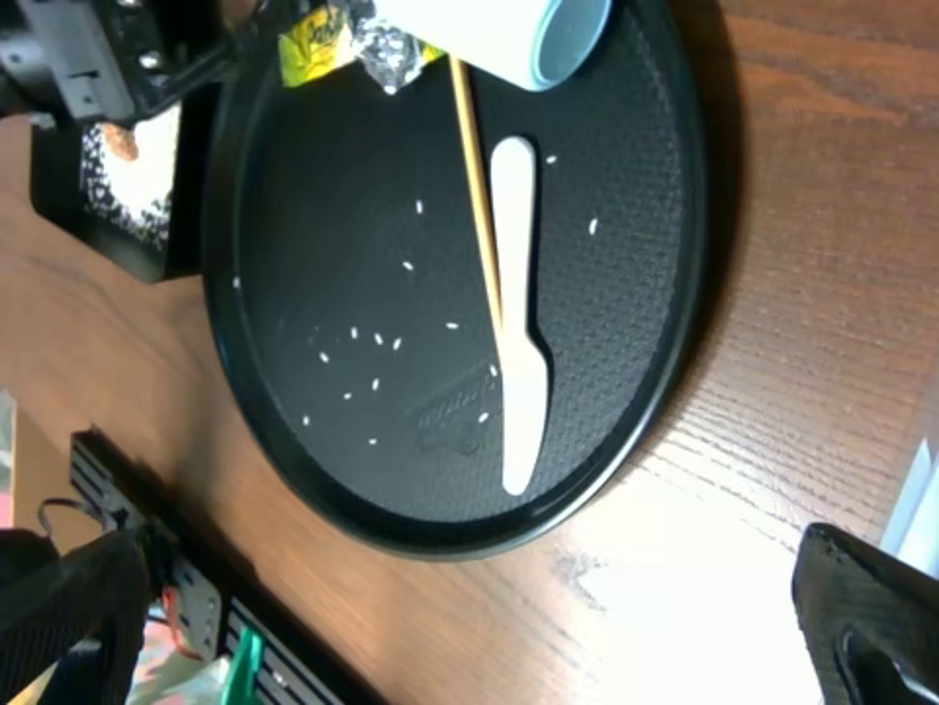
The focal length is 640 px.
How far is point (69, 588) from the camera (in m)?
0.08
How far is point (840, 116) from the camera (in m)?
0.23
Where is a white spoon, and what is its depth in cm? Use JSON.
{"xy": [513, 165], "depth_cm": 30.4}
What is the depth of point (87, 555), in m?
0.08
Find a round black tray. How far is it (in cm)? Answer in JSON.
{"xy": [341, 265], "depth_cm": 39.1}
